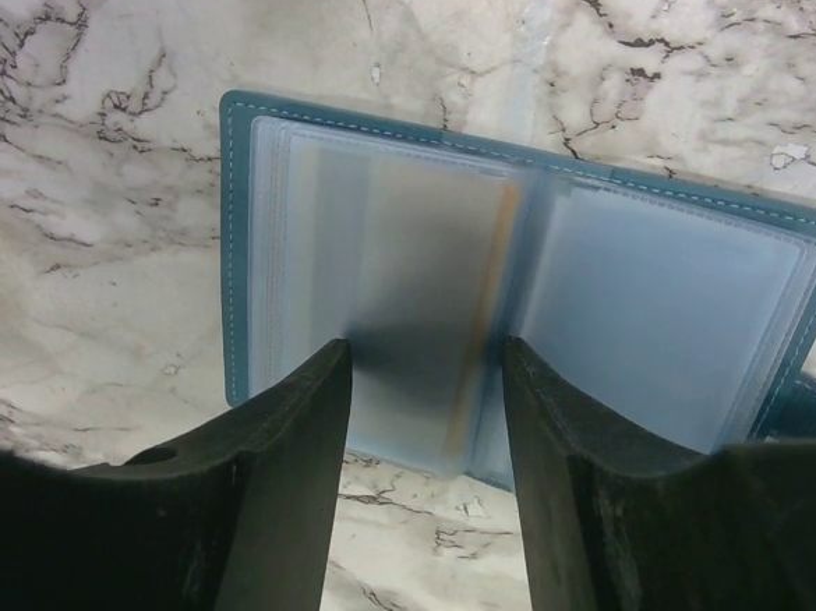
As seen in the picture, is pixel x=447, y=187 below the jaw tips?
no
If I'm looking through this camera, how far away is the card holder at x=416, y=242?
14.5 centimeters
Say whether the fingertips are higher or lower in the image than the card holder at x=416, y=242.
lower
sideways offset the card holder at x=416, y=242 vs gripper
left by 0.3 centimeters
